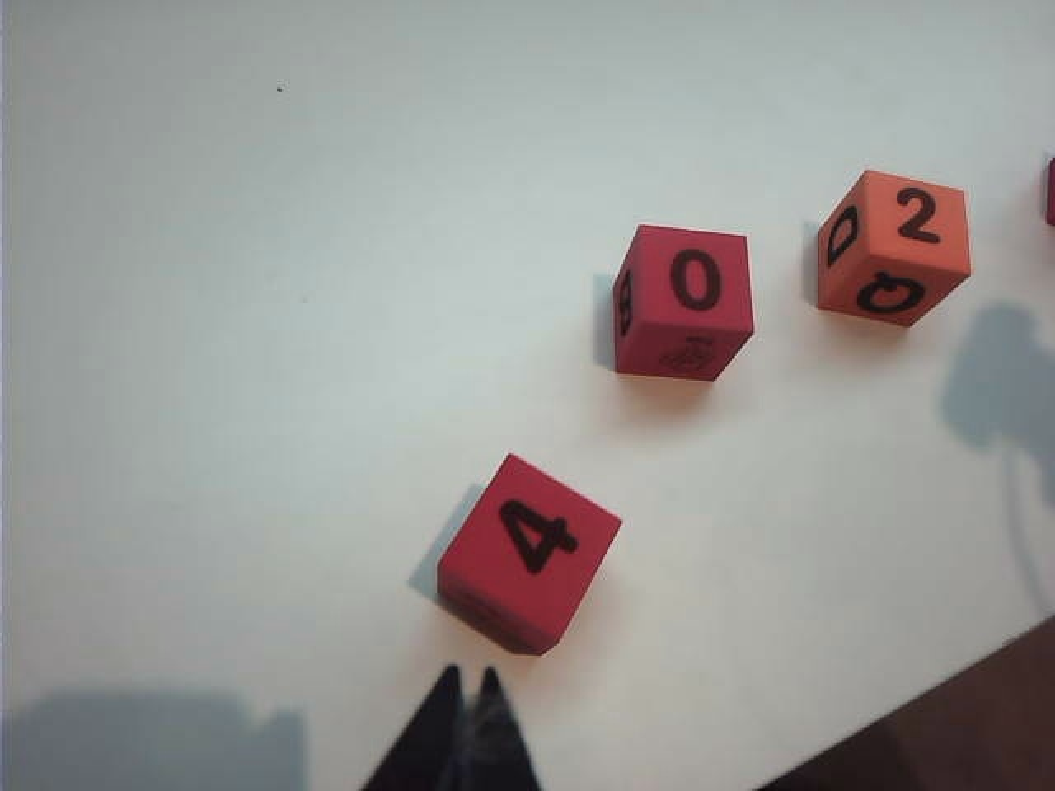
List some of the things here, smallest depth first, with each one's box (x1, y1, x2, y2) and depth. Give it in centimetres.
- red cube: [437, 455, 621, 654]; 26.8 cm
- red cube: [613, 226, 753, 381]; 32.2 cm
- orange cube: [818, 171, 971, 326]; 35.0 cm

